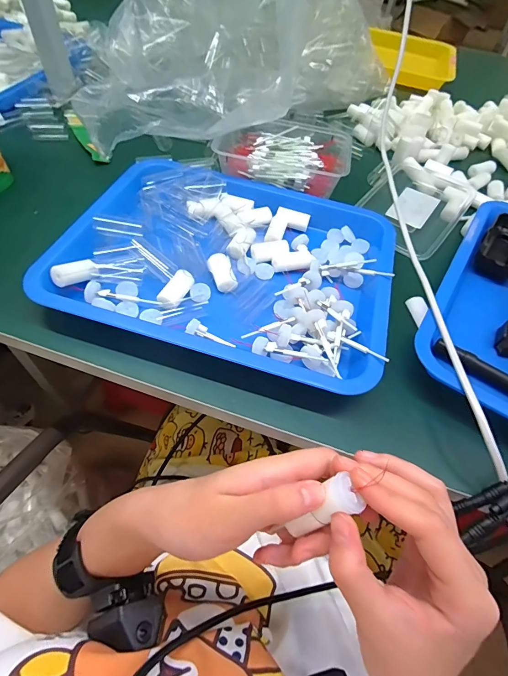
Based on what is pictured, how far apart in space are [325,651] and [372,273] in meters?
0.347

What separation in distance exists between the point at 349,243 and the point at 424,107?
385 millimetres

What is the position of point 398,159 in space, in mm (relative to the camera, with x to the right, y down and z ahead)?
(224, -276, 559)

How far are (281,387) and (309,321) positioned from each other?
0.067 meters

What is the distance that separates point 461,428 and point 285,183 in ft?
1.114

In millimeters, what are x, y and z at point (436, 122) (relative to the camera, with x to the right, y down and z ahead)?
(310, -367, 616)

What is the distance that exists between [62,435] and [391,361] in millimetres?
380

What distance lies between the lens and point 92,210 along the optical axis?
1.280 feet

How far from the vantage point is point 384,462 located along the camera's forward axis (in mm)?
217

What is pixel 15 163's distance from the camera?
483mm

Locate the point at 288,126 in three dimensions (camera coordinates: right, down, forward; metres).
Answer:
(0.047, -0.290, 0.494)

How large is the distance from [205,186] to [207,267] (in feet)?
0.356

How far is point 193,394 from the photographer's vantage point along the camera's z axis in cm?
31.3

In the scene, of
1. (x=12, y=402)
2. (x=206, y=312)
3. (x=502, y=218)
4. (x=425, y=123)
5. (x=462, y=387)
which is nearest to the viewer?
(x=462, y=387)

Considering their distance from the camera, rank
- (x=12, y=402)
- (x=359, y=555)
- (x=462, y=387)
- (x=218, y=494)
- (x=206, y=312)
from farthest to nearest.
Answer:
(x=12, y=402)
(x=206, y=312)
(x=462, y=387)
(x=218, y=494)
(x=359, y=555)

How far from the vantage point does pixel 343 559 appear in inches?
7.11

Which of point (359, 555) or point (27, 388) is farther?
point (27, 388)

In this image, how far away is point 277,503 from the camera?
0.186 metres

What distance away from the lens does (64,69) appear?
0.583m

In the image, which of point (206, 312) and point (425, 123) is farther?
point (425, 123)

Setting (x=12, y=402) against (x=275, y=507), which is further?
(x=12, y=402)

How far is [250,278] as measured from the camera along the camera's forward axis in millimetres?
383

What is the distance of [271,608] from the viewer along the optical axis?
328mm
